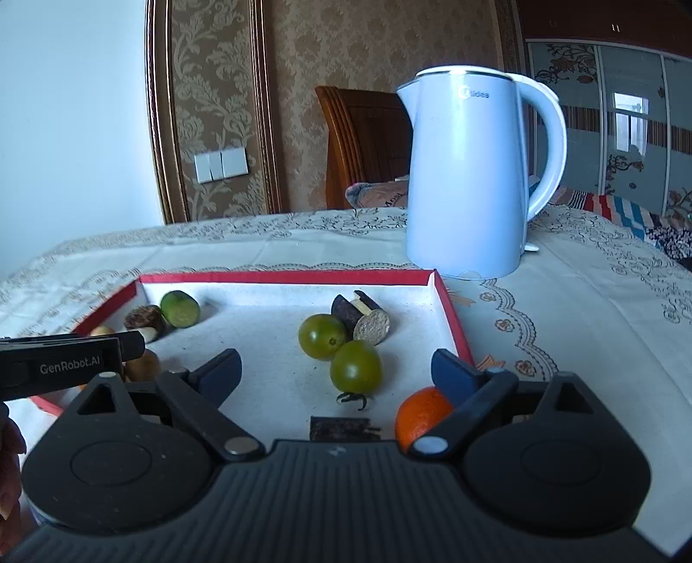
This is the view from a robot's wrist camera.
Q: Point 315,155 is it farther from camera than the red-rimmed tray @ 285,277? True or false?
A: true
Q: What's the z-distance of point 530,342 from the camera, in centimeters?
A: 22.4
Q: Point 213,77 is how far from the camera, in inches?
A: 33.3
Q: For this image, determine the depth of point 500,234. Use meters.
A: 0.323
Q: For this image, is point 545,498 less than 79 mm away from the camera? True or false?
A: true
